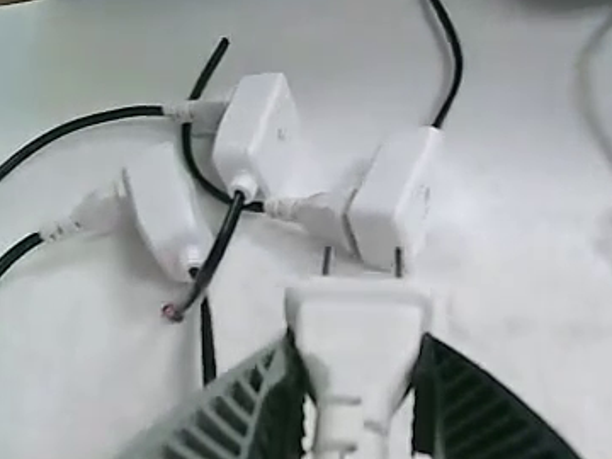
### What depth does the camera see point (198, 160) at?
Approximately 31 centimeters

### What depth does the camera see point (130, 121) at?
Approximately 33 centimeters

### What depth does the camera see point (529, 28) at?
Approximately 32 centimeters

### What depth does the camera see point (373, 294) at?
Approximately 13 centimeters

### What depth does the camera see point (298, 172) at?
Approximately 30 centimeters

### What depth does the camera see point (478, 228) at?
Approximately 27 centimeters

